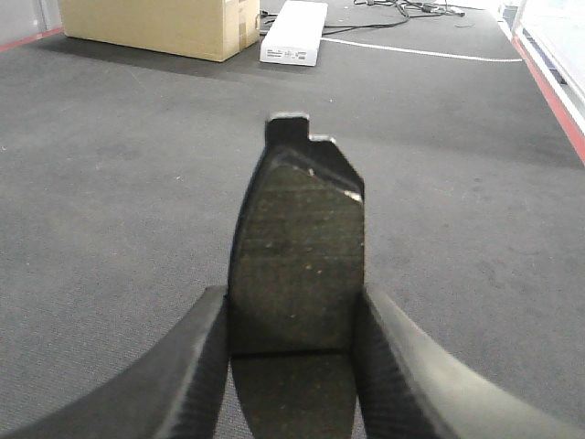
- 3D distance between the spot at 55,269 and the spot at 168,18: 79 centimeters.
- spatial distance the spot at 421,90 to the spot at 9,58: 93 centimeters.
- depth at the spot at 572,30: 108 centimeters.
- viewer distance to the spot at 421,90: 103 centimeters.
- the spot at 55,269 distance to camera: 48 centimeters.
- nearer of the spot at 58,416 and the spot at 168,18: The spot at 58,416.
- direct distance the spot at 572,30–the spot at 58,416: 131 centimeters.
